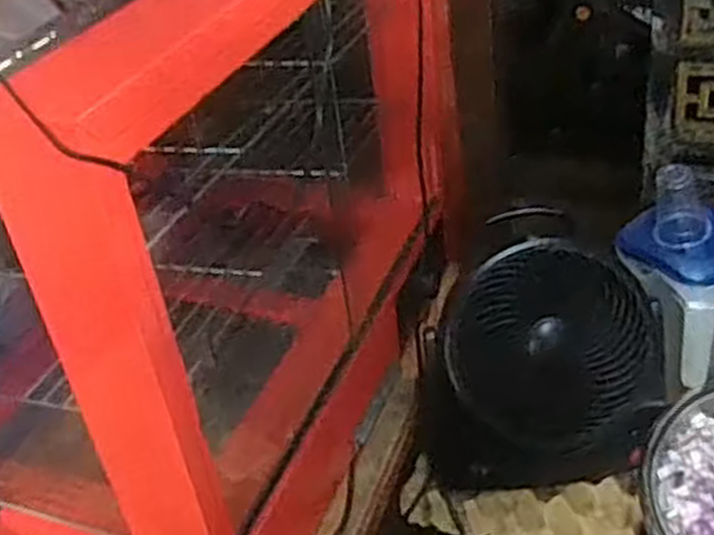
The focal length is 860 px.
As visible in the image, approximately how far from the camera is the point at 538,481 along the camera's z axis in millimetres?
1077

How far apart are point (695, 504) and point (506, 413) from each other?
0.738 feet

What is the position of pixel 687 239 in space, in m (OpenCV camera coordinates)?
(0.424, -0.038, 1.075)

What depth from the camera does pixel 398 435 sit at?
110.7 cm

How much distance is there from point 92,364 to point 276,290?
55.8 cm

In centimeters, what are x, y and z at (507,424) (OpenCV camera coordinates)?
(17.7, 18.0, 100.8)

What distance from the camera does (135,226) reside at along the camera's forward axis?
0.596 m

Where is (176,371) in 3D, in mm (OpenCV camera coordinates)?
(-136, 77, 671)

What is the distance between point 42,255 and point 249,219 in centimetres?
61.5

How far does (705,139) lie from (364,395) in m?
0.633

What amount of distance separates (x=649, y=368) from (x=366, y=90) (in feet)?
1.733

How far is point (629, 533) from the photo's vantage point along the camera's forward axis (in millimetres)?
1045

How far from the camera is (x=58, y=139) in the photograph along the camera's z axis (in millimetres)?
530

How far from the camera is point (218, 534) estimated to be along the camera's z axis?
0.762 m

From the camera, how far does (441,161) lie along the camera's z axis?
1.224 meters

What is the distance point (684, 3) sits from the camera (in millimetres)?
1144

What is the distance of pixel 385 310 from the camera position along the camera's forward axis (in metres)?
1.083

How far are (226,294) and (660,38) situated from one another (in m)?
0.713
